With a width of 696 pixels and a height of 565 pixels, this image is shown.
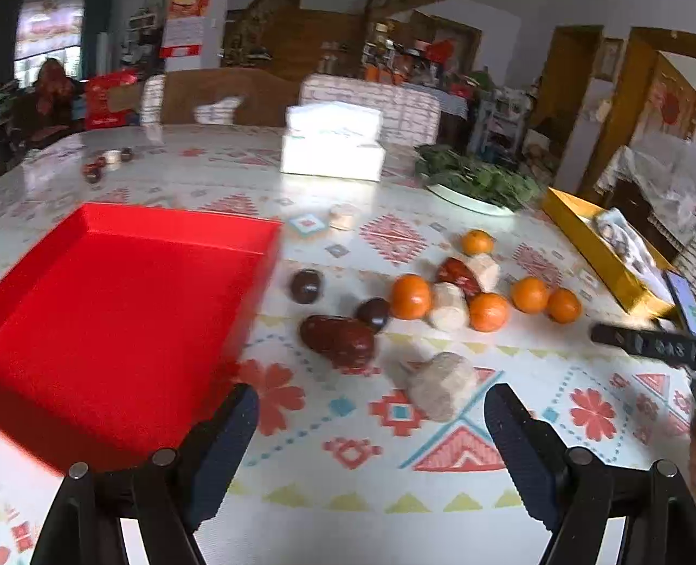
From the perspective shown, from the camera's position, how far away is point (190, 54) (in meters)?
1.813

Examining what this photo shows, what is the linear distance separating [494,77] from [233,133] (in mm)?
4397

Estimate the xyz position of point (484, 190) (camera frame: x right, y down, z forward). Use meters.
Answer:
(0.190, -0.131, 0.432)

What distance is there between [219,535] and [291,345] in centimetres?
12.6

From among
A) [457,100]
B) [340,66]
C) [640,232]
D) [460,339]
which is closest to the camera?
[460,339]

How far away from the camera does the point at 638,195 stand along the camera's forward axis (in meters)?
1.126

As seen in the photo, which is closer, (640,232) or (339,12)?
(640,232)

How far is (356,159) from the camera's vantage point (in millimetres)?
433

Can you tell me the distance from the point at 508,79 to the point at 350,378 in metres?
4.728

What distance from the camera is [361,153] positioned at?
428 millimetres

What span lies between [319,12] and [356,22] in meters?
0.464

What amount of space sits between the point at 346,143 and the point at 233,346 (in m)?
0.336

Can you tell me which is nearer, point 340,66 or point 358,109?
point 358,109

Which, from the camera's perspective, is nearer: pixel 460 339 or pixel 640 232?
pixel 460 339

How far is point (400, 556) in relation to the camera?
0.114m

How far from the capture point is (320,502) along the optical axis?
0.438ft

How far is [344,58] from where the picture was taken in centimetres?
280.1

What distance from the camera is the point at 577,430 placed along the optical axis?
17.5 cm

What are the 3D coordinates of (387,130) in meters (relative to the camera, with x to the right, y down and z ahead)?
(0.107, -0.433, 0.874)

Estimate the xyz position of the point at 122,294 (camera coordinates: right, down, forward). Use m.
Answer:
(-0.174, 0.008, 0.215)

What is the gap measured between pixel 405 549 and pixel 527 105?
405.0cm

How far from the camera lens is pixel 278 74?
3.060 meters

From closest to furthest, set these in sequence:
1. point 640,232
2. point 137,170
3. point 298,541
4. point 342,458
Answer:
1. point 298,541
2. point 342,458
3. point 137,170
4. point 640,232
